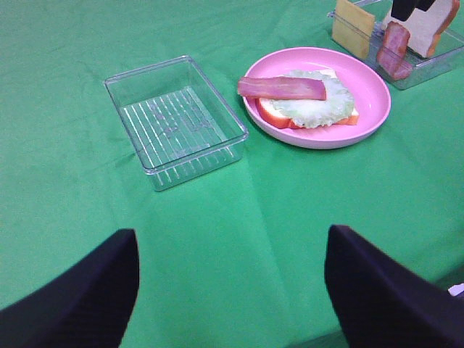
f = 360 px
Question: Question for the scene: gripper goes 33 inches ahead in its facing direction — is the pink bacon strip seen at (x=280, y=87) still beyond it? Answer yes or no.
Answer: no

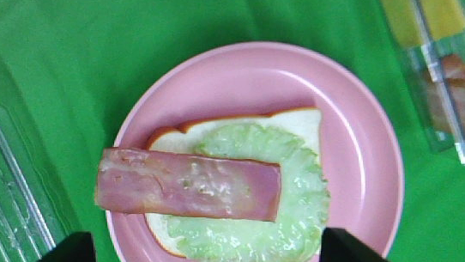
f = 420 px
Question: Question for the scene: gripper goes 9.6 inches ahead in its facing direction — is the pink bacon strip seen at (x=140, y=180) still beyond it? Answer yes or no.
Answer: no

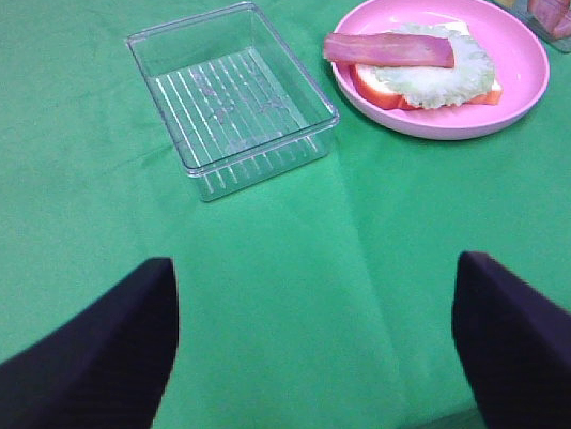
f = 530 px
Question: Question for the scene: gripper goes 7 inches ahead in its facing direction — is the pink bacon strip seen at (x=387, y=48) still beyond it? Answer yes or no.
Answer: yes

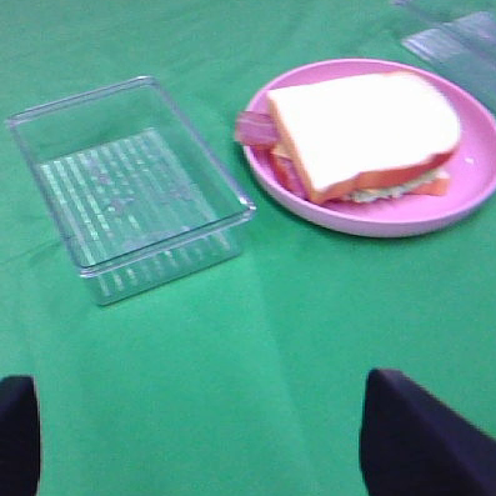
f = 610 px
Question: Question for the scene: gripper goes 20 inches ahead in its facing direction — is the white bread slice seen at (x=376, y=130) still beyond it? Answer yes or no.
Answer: no

